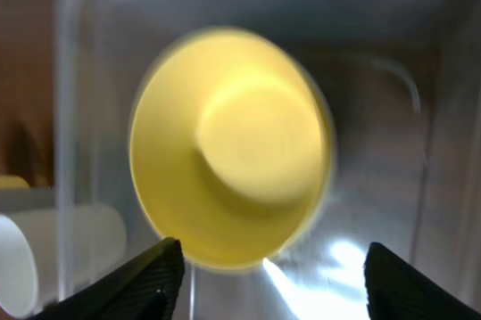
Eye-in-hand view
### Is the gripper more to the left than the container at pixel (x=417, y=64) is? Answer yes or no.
Yes.

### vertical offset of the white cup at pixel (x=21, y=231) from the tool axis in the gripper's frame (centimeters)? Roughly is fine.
6 centimeters down.

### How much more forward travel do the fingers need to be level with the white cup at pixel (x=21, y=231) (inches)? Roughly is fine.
Approximately 4 inches.

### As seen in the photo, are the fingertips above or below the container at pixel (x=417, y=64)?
Below.

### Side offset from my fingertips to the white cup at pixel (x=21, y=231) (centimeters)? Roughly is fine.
18 centimeters left.

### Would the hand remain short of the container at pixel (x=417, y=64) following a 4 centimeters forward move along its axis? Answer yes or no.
Yes.

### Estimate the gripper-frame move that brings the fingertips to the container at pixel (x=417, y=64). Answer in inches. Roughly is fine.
3 inches right, 2 inches up, 4 inches forward.

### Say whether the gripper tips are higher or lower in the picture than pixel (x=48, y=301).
Higher.

